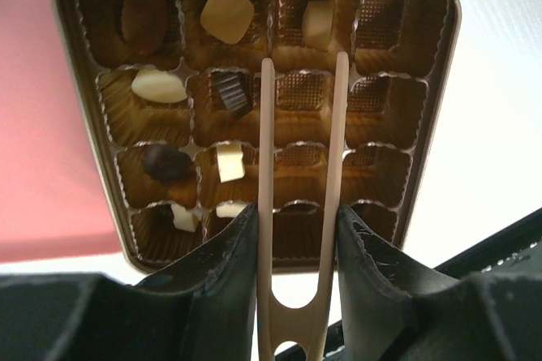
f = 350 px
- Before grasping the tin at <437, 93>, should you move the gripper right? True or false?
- true
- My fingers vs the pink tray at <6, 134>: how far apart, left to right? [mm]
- 193 millimetres left
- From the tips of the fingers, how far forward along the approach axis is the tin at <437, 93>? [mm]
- 64 millimetres
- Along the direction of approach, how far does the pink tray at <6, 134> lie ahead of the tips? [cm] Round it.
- 8 centimetres
